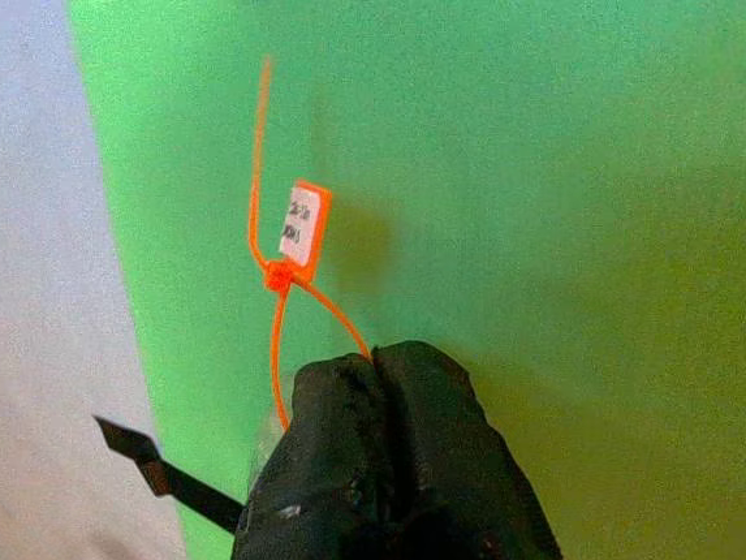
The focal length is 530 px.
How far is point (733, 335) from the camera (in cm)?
7.3
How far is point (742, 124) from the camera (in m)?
0.07
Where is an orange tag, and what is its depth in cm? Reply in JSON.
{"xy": [301, 237], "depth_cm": 10.3}
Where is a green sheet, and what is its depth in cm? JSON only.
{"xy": [533, 163], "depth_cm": 8.0}
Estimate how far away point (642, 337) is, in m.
0.08
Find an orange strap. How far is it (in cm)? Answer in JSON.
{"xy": [277, 276], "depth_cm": 10.5}
